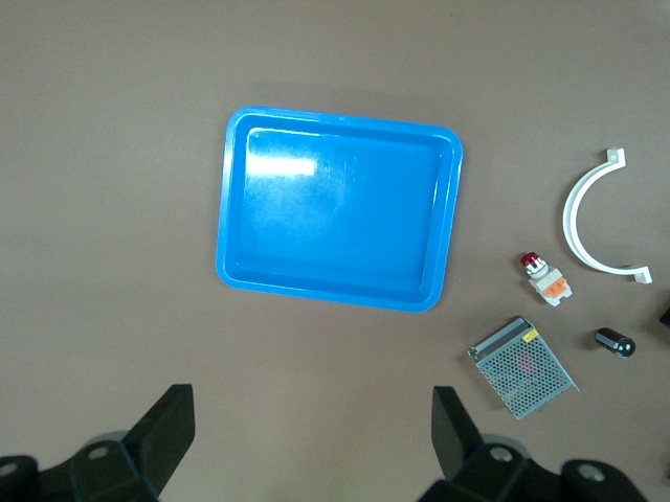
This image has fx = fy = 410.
In image terms, the vertical direction the blue tray @ (338, 203) must move to reach the capacitor @ (610, 339) is down.
If the capacitor @ (610, 339) were picked up and set down at the blue tray @ (338, 203), it would have traveled across the image to the left.
